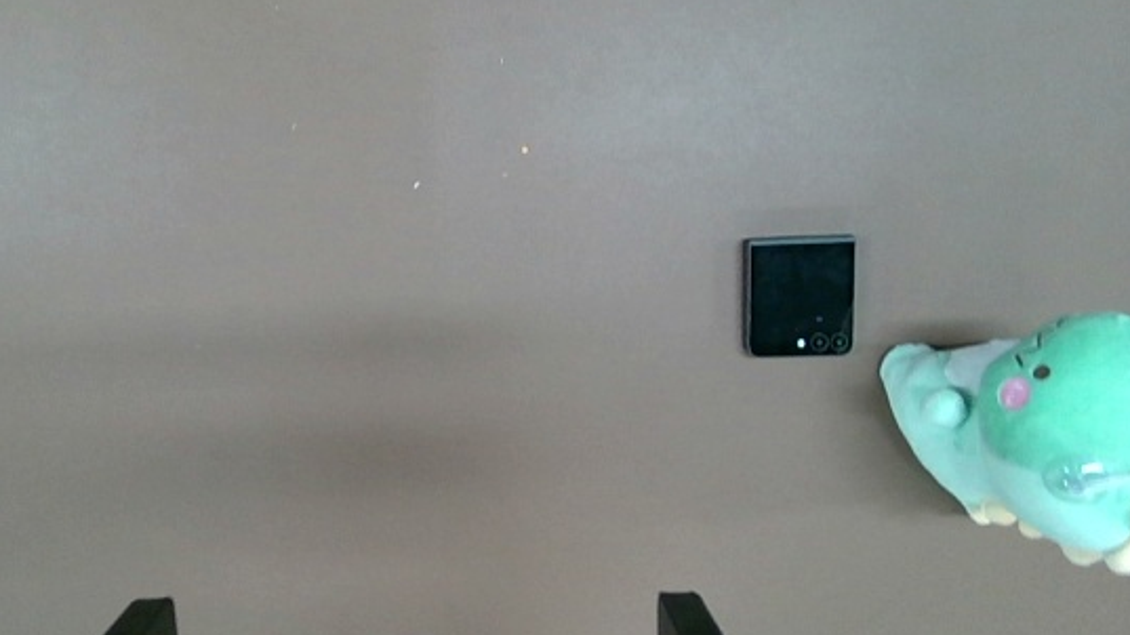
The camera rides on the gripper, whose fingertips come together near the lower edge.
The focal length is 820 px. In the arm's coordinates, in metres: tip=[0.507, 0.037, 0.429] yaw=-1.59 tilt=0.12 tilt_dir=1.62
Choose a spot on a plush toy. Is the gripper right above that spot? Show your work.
Plush toy: at (1025, 425)
Where the gripper would land: (521, 322)
Offset right in the picture ≈ 0.269 m
Offset up in the picture ≈ -0.033 m
Picture right, in the arm's axes = (cos(yaw), sin(yaw)) = (cos(-1.59), sin(-1.59)) = (-0.019, -1.000)
Picture up, in the arm's axes = (-sin(yaw), cos(yaw)) = (1.000, -0.019)
Move = offset right × picture right + offset up × picture up = 0.269 × (-0.019, -1.000) + (-0.033) × (1.000, -0.019) = (-0.038, -0.268) m
New position = tip + move = (0.507, 0.037) + (-0.038, -0.268) = (0.469, -0.231) m
Distance to move = √((-0.038)² + (-0.268)²) = 0.271 m
Lined up (within 0.02 m)? 0.271 ≥ 0.02, so no
